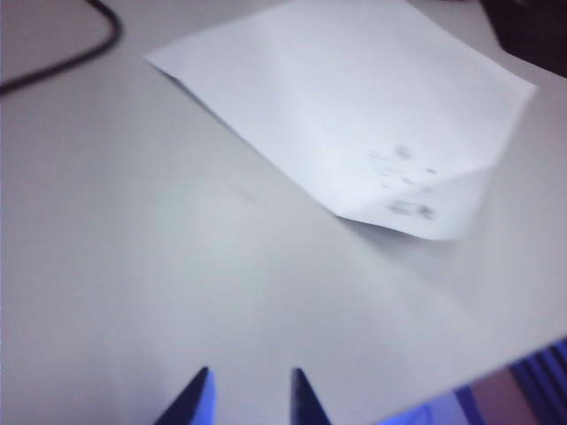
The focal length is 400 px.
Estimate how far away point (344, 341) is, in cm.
17.9
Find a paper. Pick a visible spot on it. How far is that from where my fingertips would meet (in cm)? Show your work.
Where the fingertips would meet: at (251, 374), depth ≈ 9.5 cm
Paper: at (354, 116), depth ≈ 27.4 cm
Ahead = object depth − fingertip depth = 27.4 − 9.5 = 17.9 cm
Right of the fingertips ≈ 5.3 cm
Down from the fingertips ≈ -10.4 cm
Distance = √(ahead² + right² + down²) = √(17.9² + 5.3² + (-10.4)²) = 21.4 cm
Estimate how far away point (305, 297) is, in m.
0.18
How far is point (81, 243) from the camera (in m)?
0.16
